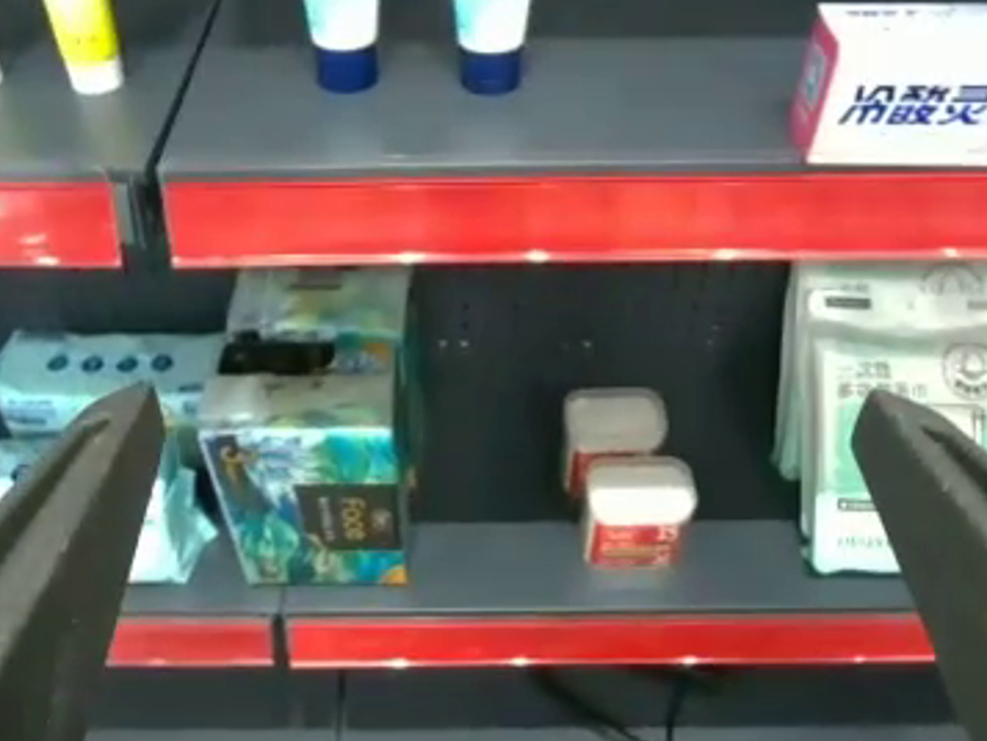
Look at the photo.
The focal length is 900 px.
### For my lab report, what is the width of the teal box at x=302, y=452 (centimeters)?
13.2 centimeters

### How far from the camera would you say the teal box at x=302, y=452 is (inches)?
23.8 inches

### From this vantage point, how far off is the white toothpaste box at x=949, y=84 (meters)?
0.402 meters

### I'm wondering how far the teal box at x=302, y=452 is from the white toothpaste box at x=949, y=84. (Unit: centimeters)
41.5 centimeters

